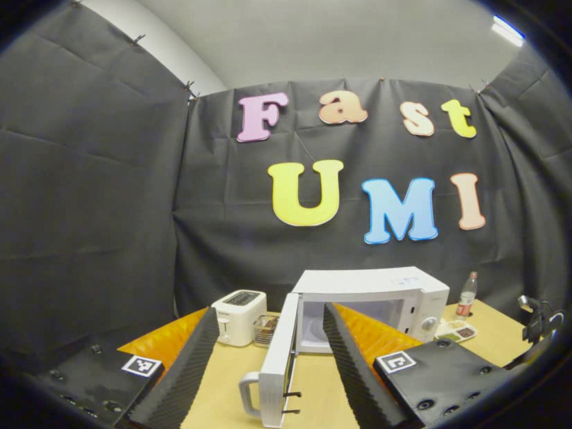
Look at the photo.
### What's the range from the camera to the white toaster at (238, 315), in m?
0.612 m

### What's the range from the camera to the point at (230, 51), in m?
1.780 m

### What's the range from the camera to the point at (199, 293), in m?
1.013 m

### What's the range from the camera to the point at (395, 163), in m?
0.952 m

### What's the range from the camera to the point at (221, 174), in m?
1.060 m

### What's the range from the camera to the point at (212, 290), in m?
1.008 m

